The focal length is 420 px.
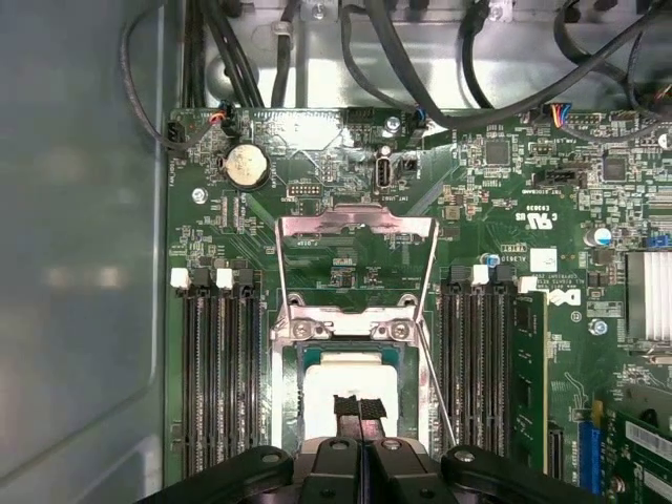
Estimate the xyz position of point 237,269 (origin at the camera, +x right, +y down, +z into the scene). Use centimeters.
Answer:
(-4.6, 0.6, 19.7)

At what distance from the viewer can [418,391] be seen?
201mm

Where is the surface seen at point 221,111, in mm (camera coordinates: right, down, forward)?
(-52, -66, 187)

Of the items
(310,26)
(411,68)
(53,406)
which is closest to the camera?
(53,406)

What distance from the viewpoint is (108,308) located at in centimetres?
15.9

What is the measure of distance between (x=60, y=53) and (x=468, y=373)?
20.5 centimetres

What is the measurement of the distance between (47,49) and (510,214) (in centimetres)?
19.6

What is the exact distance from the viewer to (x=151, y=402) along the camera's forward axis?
194 millimetres

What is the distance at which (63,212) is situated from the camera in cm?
13.2

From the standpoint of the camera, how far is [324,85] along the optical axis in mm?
221

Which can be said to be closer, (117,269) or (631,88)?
(117,269)

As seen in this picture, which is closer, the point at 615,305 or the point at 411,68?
the point at 411,68

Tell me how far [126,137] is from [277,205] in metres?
0.07

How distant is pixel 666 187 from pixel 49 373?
0.898 feet

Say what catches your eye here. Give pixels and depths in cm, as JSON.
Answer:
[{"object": "socket", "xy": [315, 329], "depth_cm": 19.8}]

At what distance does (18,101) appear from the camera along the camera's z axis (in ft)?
0.37

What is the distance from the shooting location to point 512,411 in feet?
0.64

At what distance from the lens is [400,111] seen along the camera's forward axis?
207mm
